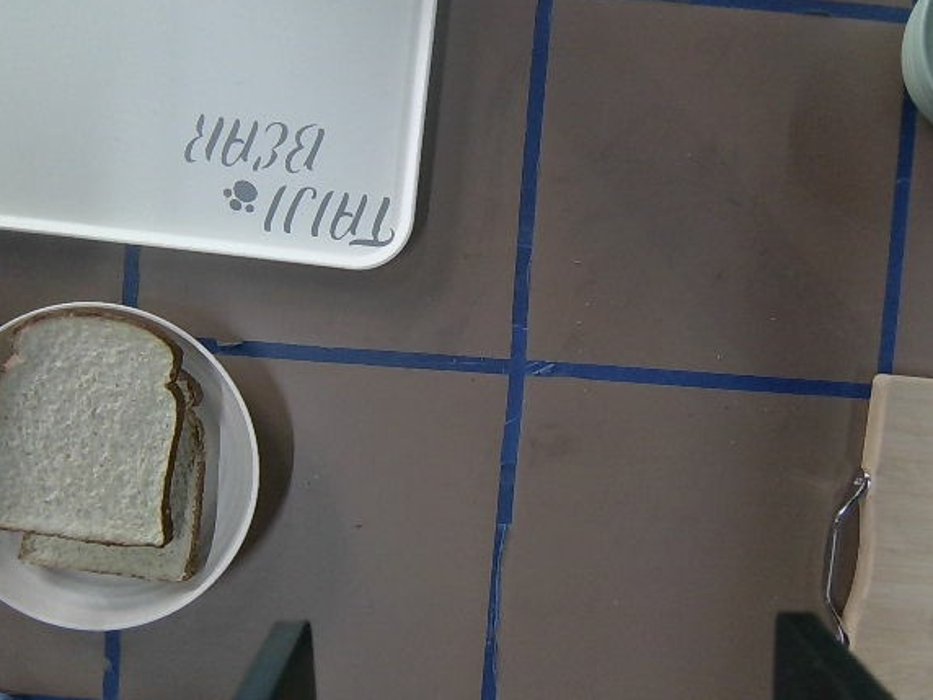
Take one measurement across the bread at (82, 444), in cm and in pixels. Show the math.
Physical span ≈ 13.4 cm
Endpoints: (69, 538), (101, 313)
Span in pixels = √((101 - 69)² + (538 - 313)²) = 227 px
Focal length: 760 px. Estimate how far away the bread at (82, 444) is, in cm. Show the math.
Distance = focal length · physical span / span in pixels = 760 · 13.4 / 227 = 44.9 cm
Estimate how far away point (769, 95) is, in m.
0.47
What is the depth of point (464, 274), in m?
0.47
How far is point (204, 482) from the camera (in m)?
0.47
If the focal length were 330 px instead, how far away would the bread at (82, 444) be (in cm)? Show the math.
Distance = focal length · physical span / span in pixels = 330 · 13.4 / 227 = 19.5 cm
